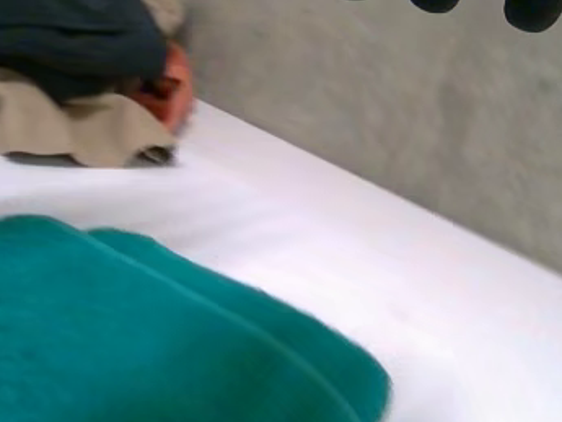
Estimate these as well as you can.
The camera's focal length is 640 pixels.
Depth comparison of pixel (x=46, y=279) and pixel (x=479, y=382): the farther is pixel (x=479, y=382).
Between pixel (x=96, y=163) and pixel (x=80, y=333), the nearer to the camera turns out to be pixel (x=80, y=333).
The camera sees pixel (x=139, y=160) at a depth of 20.3 inches.
